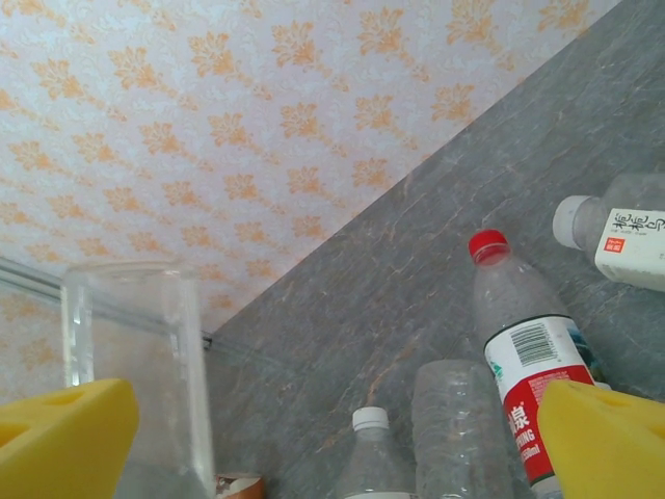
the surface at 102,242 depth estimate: 687 mm
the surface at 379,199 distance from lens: 590 mm
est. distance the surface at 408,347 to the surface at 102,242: 555 mm
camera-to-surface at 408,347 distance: 421 mm
